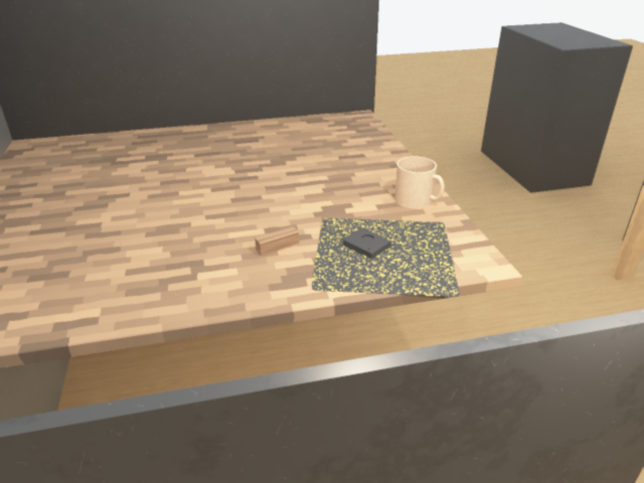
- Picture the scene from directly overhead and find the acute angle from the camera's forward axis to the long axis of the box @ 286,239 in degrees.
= 60
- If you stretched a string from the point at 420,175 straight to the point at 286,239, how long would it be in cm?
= 34.7
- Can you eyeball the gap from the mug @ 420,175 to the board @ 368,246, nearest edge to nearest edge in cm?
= 15.9
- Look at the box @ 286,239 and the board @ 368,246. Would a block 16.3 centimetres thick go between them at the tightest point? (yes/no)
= no
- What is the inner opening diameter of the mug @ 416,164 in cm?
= 8.6
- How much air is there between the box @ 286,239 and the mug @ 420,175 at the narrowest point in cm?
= 28.7
